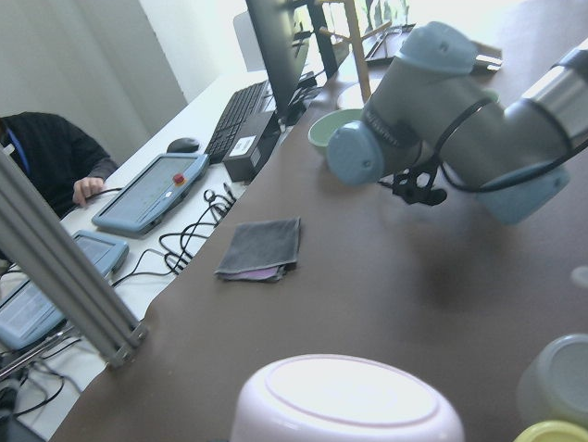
Q1. Estimate the distance from the camera to the surface at (x=73, y=151). [metres] Round it. Just the number.
A1. 1.42

Q2. Relative to the camera, is the surface at (x=339, y=175) farther off than the surface at (x=435, y=48)?
A2. yes

Q3. Quick one: depth of the surface at (x=101, y=233)? [metres] Round it. Just the number.
A3. 1.09

Q4. I need to know which of the surface at (x=137, y=269) and the surface at (x=65, y=296) is farther from the camera.
A4. surface at (x=137, y=269)

Q5. How much distance separates the camera from the surface at (x=191, y=385)? [metres] Round it. Just the number.
A5. 0.56

